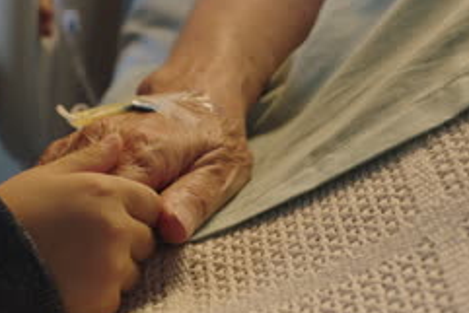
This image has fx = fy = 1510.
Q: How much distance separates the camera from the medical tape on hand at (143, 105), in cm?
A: 73.1 centimeters
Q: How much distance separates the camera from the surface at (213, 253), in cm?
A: 67.6 centimeters
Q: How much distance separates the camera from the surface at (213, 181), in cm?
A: 70.6 centimeters
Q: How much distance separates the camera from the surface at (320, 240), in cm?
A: 65.4 centimeters
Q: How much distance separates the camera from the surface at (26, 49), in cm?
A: 93.3 centimeters
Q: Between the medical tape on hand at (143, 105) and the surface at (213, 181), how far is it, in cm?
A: 5.4 centimeters
